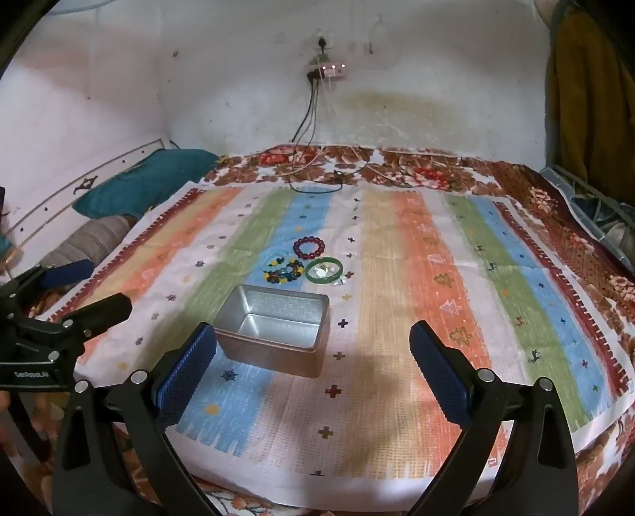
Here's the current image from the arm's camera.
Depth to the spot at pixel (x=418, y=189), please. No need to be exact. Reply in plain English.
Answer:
The spot at pixel (x=418, y=189) sits 787 mm from the camera.
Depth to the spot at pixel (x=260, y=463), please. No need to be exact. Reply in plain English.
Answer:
The spot at pixel (x=260, y=463) sits 186 mm from the camera.
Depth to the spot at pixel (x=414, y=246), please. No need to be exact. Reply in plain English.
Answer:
The spot at pixel (x=414, y=246) sits 524 mm from the camera.
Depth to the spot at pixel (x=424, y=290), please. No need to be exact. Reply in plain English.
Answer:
The spot at pixel (x=424, y=290) sits 413 mm from the camera.
